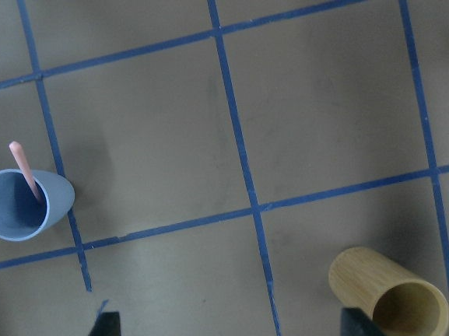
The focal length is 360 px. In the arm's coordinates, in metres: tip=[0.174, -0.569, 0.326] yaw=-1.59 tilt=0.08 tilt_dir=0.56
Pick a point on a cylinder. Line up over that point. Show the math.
Cylinder: pixel (408, 307)
Going straight down, the gripper lands at: (222, 223)
Offset right in the picture ~ 0.204 m
Offset up in the picture ~ -0.086 m
Picture right, in the arm's axes = (cos(yaw), sin(yaw)) = (cos(-1.59), sin(-1.59)) = (-0.019, -1.000)
Picture up, in the arm's axes = (-sin(yaw), cos(yaw)) = (1.000, -0.019)
Move = offset right * picture right + offset up * picture up = 0.204 * (-0.019, -1.000) + (-0.086) * (1.000, -0.019) = (-0.090, -0.202) m
Target = tip + move = (0.174, -0.569) + (-0.090, -0.202) = (0.084, -0.771) m
Distance to move = sqrt((-0.090)**2 + (-0.202)**2) = 0.221 m
Lined up already (within 0.02 m)? 0.221 >= 0.02, so no
